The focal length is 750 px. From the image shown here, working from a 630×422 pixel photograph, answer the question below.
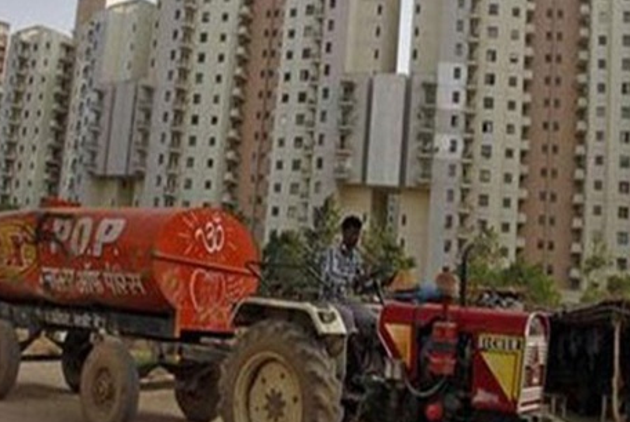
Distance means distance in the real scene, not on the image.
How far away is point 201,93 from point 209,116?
2.88 metres

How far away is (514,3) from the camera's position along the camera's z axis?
68.4 meters

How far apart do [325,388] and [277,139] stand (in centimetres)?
6778

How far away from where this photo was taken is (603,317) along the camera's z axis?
52.4ft

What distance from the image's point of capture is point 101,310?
29.8 ft

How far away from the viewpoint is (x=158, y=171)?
78250 millimetres

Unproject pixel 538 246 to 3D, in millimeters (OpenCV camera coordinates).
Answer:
(19771, 3117, 65878)

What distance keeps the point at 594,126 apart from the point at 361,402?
214 feet

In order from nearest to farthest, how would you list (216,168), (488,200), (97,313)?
(97,313), (488,200), (216,168)

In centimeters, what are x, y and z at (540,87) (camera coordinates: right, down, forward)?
(2096, -1148, 6939)

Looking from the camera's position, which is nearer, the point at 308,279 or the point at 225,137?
the point at 308,279

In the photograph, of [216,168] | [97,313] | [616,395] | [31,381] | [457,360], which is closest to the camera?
[457,360]

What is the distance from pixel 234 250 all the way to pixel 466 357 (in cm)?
413

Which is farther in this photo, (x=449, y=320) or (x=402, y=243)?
(x=402, y=243)

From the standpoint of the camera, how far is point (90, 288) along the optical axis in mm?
9025

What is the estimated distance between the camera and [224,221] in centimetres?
920

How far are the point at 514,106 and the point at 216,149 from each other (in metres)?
30.0

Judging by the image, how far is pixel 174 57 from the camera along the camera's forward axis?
8062 cm

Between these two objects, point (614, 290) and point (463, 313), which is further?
point (614, 290)

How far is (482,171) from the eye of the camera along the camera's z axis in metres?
65.8

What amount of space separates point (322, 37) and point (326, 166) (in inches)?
509

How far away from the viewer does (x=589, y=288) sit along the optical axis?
181 feet

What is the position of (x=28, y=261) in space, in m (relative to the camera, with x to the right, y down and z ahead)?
(-3.71, 0.66, 9.92)
